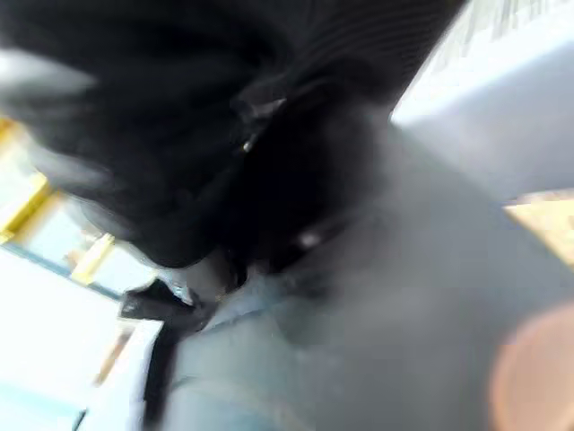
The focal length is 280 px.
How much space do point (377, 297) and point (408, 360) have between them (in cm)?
2.4

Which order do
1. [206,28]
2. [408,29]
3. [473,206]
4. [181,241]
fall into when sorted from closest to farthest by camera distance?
[206,28]
[408,29]
[181,241]
[473,206]

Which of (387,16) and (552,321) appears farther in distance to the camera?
(552,321)

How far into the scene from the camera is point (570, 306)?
8.1cm

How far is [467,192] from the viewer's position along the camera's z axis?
0.370 feet

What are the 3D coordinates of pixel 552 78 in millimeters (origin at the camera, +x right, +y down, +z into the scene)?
(116, -63, 115)

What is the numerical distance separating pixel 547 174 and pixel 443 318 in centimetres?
6.5

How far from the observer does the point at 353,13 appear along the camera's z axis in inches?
2.37

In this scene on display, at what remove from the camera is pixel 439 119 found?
141 mm

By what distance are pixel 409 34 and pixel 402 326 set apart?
0.09 metres

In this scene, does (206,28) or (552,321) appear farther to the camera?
(552,321)

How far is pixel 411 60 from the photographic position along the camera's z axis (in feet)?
0.24

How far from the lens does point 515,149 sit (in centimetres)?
11.4

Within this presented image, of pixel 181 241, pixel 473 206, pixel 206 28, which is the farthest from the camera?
pixel 473 206

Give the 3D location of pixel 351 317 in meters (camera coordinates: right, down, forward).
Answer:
(0.032, 0.036, 0.116)

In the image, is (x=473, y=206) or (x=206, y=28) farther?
(x=473, y=206)

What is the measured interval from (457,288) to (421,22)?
8.2 centimetres

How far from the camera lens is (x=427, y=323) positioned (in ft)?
0.33

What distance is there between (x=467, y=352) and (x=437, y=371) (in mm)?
11

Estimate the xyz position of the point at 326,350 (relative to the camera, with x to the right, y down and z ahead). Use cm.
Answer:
(2.2, 5.0, 11.7)

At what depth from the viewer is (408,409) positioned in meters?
0.09

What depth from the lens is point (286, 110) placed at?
0.09 meters

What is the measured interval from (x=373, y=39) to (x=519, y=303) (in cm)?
8.9
